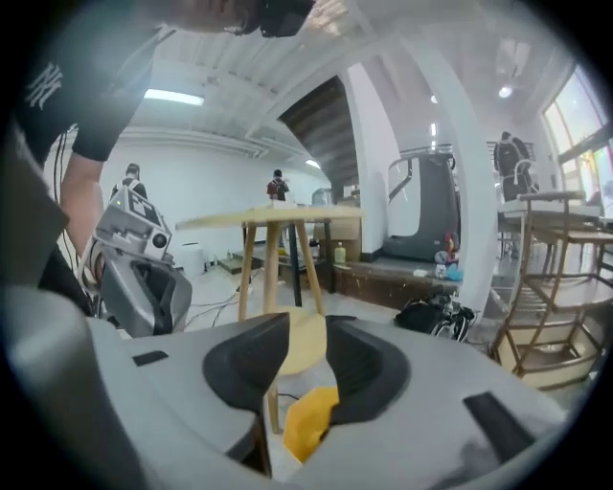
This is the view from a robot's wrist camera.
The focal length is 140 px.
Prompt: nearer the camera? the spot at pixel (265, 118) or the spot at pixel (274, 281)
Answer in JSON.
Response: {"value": "spot at pixel (274, 281)"}

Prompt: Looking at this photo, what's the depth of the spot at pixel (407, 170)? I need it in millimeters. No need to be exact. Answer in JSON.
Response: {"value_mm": 1173}

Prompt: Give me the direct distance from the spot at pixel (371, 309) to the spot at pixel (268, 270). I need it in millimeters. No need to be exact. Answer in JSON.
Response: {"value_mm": 1064}

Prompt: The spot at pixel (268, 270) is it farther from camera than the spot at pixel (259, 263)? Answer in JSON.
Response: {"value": false}

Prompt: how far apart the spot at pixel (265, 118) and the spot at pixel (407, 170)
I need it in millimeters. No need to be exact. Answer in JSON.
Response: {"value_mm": 2450}

